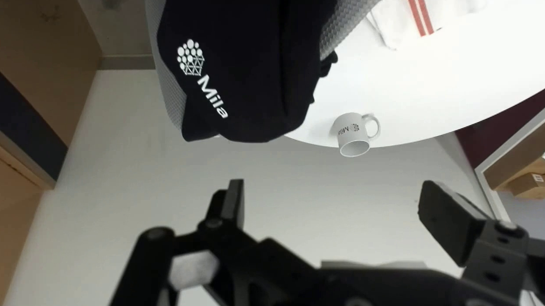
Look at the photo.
Operator: Report the depth value at pixel (94, 61).
1. 1445 millimetres
2. 515 millimetres
3. 1024 millimetres
4. 726 millimetres
Robot: 1. 1445 millimetres
Operator: How far would I have to move to get from pixel (153, 251) to pixel (335, 129) in a straight line?
1. 434 millimetres
2. 1632 millimetres
3. 842 millimetres
Robot: 3. 842 millimetres
Operator: how far is pixel (2, 229) from pixel (115, 173) in real life
1. 76 millimetres
2. 365 millimetres
3. 166 millimetres
Robot: 2. 365 millimetres
Operator: Is pixel (526, 221) nearer the camera than pixel (335, 129), or is it the reverse?
1. pixel (335, 129)
2. pixel (526, 221)
Robot: 1. pixel (335, 129)
Operator: If you measured straight from pixel (94, 61) to pixel (526, 221) with a ruler, what would you get?
1. 488 millimetres
2. 956 millimetres
3. 250 millimetres
4. 1870 millimetres
Robot: 4. 1870 millimetres
Operator: Check if pixel (115, 173) is closer to camera than pixel (153, 251).
1. Yes
2. No
Robot: 2. No
